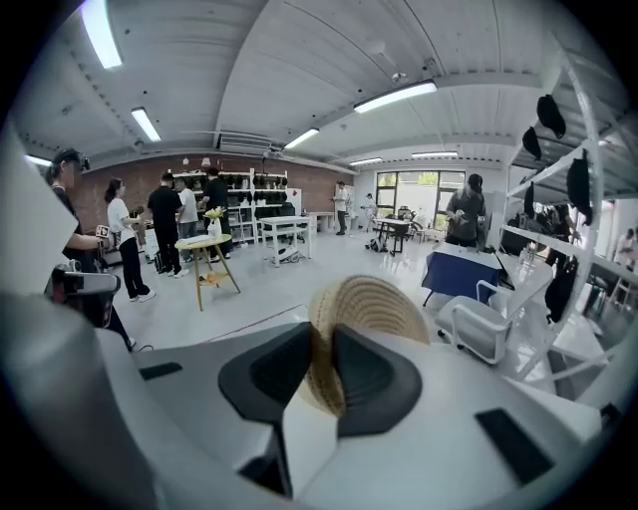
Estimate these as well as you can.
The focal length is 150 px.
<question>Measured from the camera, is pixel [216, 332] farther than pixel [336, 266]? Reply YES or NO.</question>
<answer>NO</answer>
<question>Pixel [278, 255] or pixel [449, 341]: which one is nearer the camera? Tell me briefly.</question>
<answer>Pixel [449, 341] is the nearer one.</answer>
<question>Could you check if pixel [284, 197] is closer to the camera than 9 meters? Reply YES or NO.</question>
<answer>YES</answer>
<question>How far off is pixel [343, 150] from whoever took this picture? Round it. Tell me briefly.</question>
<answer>Somewhere near 4.4 meters.</answer>
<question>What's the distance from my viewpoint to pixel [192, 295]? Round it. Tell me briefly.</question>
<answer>I'd estimate 1.5 meters.</answer>
